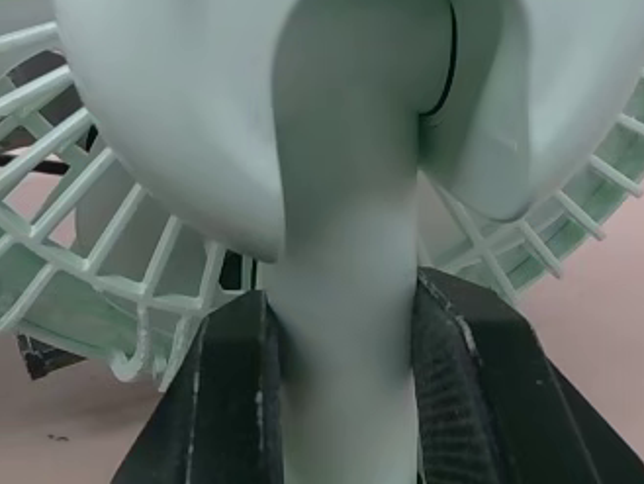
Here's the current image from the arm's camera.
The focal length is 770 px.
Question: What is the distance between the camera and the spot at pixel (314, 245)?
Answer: About 83 mm

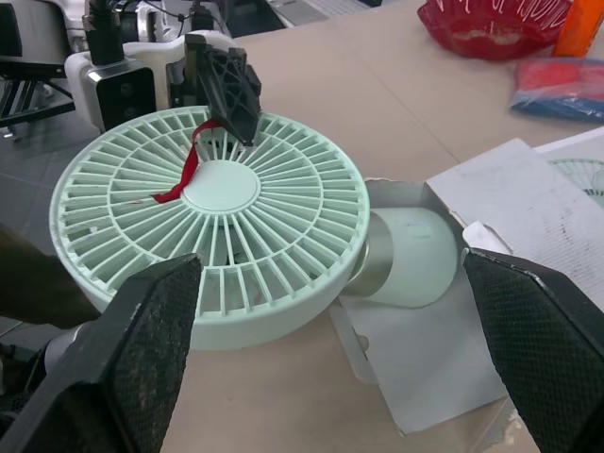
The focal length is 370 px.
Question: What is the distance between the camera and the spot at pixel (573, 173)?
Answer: About 277 mm

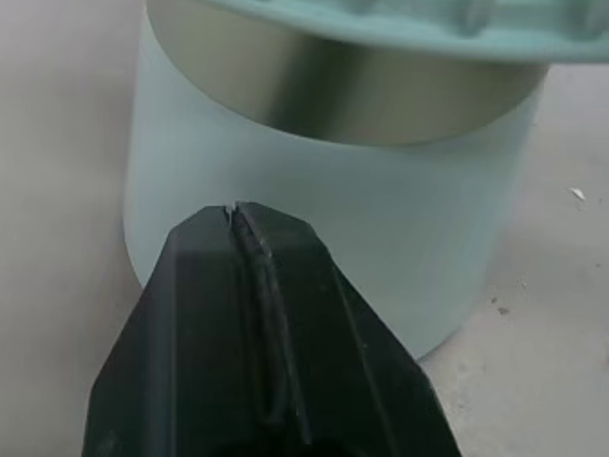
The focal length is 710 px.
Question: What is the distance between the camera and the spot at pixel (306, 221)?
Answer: About 101 mm

